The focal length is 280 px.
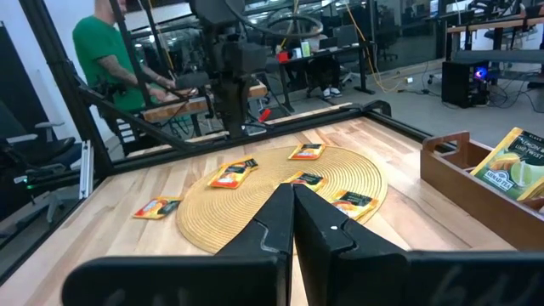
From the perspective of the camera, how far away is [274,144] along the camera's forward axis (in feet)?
2.36

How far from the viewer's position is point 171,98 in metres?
1.94

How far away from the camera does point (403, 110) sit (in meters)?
3.21

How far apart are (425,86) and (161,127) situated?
353.6 centimetres

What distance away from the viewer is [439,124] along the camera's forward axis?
2642 millimetres

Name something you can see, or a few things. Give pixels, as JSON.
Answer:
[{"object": "green shirt", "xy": [106, 51]}]

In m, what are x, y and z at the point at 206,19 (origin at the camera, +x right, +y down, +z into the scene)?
(-0.093, -0.194, 0.397)

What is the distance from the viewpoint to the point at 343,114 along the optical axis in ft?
2.61

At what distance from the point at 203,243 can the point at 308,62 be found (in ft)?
12.84

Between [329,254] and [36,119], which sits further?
[36,119]

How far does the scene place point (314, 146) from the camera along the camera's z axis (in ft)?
2.08

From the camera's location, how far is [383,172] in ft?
1.57

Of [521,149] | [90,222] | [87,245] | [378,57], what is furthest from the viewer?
[378,57]

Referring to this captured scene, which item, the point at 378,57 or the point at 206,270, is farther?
the point at 378,57

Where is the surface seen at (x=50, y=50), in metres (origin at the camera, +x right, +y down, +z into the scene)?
(-0.501, -0.233, 0.622)

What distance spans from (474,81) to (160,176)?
11.095ft

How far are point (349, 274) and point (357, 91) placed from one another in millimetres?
4528

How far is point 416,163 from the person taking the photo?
0.48 metres
